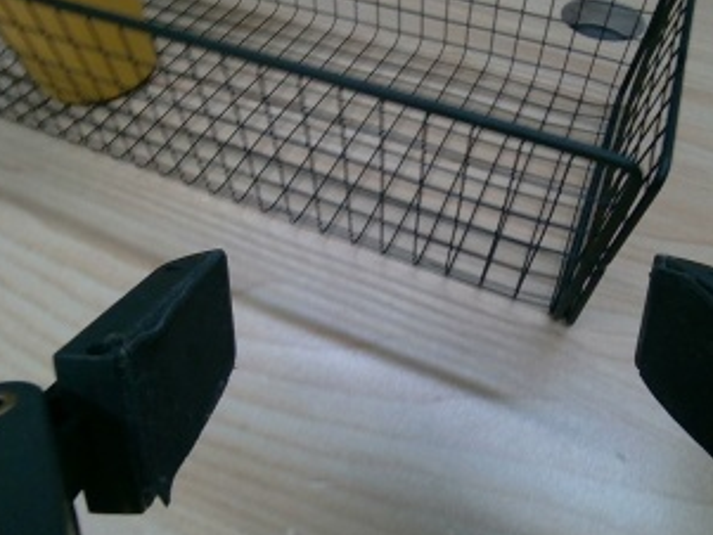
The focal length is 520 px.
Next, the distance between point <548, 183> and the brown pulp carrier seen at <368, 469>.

I can't find the brown pulp carrier in this picture.

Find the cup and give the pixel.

<69, 34>

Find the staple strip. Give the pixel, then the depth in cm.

I don't see the staple strip anywhere in the frame.

